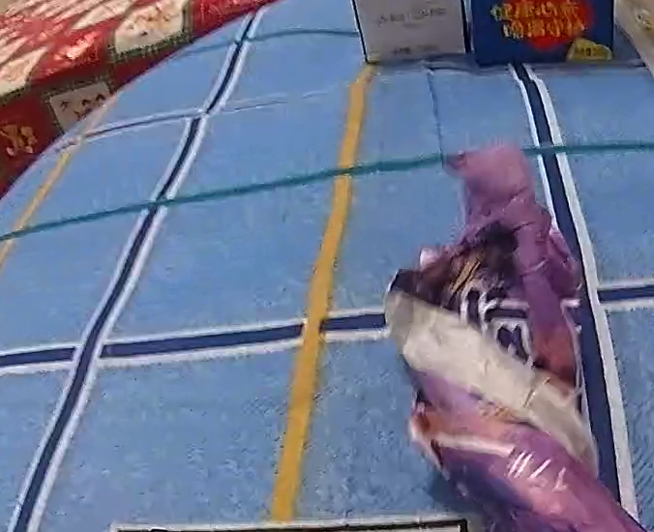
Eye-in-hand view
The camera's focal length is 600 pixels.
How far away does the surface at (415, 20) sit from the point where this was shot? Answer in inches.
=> 11.5 in
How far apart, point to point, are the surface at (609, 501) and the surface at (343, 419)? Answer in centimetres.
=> 7.4 cm
